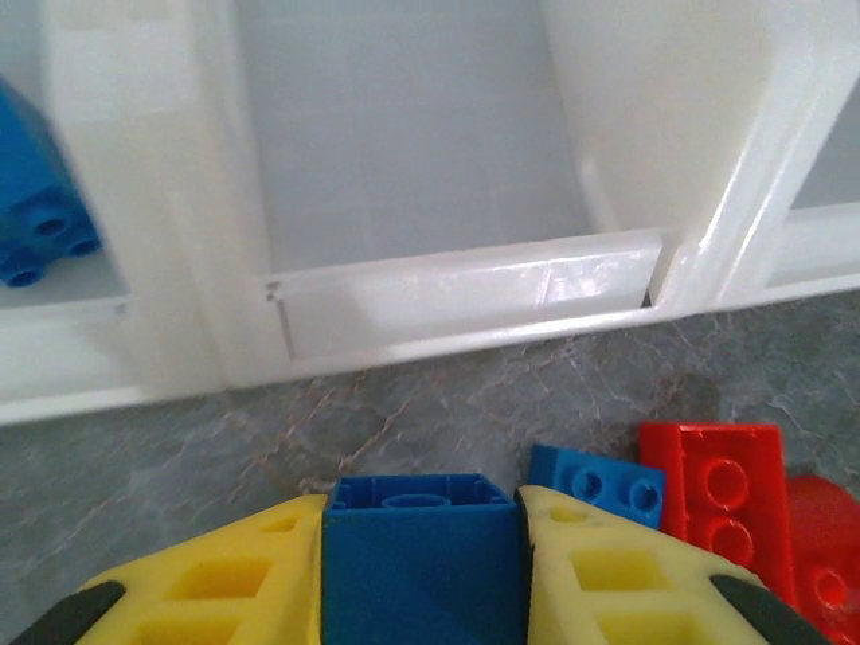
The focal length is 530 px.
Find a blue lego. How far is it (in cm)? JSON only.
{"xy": [625, 489], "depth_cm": 13.8}
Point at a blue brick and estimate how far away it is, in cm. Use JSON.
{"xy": [46, 225], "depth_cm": 12.3}
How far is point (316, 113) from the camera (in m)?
0.16
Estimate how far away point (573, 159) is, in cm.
17.1
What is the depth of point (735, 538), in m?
0.14
